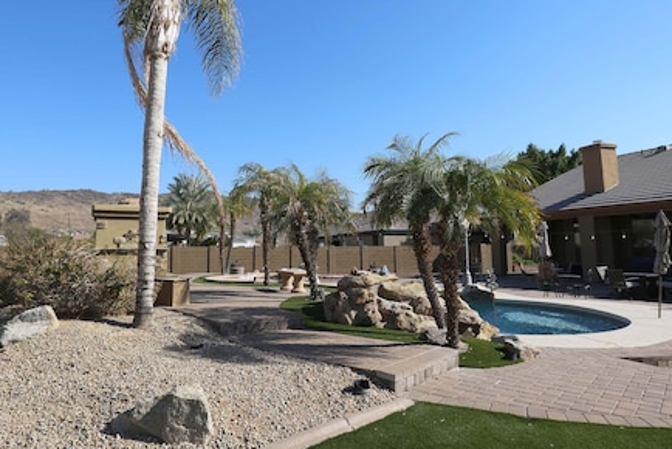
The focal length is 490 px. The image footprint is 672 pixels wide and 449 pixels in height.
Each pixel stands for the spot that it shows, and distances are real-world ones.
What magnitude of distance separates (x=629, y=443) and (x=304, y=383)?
333cm

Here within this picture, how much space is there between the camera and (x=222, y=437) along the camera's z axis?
4569 mm

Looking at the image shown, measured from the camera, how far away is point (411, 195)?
8.43 metres

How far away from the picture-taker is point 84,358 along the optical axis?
6168 mm

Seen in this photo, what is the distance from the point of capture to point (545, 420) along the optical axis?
17.2 ft

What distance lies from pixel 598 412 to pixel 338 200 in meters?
11.2

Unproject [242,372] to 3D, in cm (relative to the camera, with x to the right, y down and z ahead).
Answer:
(-122, 189, 633)

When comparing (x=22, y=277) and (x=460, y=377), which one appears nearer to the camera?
(x=460, y=377)

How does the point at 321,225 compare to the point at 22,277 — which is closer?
the point at 22,277

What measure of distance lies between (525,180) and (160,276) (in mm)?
9042

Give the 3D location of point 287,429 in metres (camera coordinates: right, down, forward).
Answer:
(-0.49, 1.98, 4.86)

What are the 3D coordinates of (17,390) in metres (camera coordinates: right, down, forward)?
(-3.49, 1.82, 5.26)

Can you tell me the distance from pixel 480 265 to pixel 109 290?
24873 mm

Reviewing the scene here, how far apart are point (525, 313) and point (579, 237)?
30.9 ft

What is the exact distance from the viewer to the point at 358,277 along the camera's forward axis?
35.6 feet

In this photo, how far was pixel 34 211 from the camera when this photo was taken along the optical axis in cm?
6463

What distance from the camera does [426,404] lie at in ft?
18.8

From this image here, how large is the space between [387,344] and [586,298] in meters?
10.9

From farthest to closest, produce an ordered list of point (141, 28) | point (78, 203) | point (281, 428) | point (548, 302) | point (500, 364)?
point (78, 203), point (548, 302), point (141, 28), point (500, 364), point (281, 428)

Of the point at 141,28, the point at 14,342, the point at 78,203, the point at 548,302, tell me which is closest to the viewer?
the point at 14,342

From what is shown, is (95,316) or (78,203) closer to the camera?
(95,316)

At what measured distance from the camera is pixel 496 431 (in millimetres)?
4964

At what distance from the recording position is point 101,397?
5137 mm
